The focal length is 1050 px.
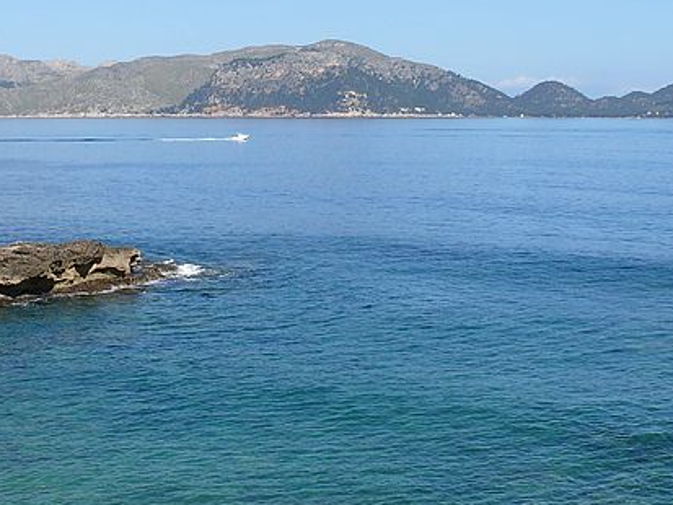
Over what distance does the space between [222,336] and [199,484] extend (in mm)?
27921

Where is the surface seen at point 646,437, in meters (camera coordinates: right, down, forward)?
(15.27, 9.14, 51.53)

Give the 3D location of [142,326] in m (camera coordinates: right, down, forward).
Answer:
(-14.23, 5.48, 77.04)

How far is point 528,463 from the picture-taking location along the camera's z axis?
4838 cm

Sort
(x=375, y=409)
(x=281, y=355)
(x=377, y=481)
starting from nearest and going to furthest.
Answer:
(x=377, y=481)
(x=375, y=409)
(x=281, y=355)

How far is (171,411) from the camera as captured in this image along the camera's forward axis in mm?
56734

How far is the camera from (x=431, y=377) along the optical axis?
6271 centimetres

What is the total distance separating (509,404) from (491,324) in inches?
786

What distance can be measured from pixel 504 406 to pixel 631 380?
9536 mm

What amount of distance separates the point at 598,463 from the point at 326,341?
2737cm

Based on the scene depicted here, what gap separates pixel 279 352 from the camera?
68.8 meters

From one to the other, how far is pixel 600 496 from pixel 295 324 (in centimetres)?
3610

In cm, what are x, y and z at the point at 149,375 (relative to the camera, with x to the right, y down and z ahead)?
(-1140, 751, 6376)

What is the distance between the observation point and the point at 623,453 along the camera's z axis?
162ft

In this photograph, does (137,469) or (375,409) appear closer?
(137,469)

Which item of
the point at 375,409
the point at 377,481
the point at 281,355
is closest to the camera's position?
the point at 377,481

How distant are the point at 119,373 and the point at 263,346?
1049 centimetres

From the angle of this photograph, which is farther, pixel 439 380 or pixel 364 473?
pixel 439 380

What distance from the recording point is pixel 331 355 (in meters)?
68.1

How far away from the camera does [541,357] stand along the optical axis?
67082mm

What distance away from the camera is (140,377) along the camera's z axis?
208 ft

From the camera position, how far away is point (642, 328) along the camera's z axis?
247 feet

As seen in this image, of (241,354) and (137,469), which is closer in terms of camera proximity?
(137,469)
